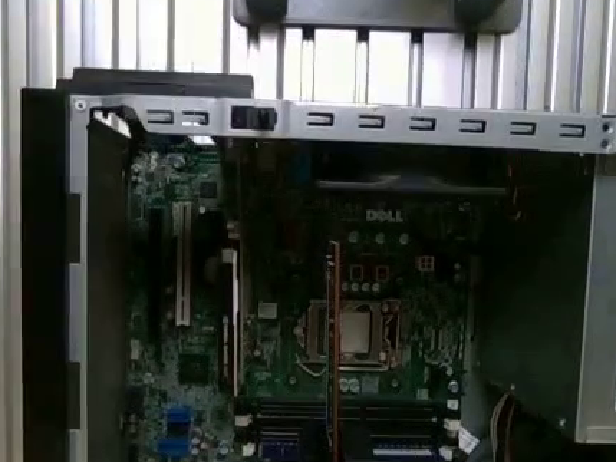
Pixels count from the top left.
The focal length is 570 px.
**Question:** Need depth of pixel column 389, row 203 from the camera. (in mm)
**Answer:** I'd say 411 mm.

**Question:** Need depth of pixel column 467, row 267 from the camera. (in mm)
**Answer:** I'd say 416 mm.

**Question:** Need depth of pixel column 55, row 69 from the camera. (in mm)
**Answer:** I'd say 406 mm.

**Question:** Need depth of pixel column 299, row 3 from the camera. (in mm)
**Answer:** I'd say 413 mm.

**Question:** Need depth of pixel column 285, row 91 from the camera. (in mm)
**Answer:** I'd say 416 mm.

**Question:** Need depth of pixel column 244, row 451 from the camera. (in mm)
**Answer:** I'd say 384 mm.

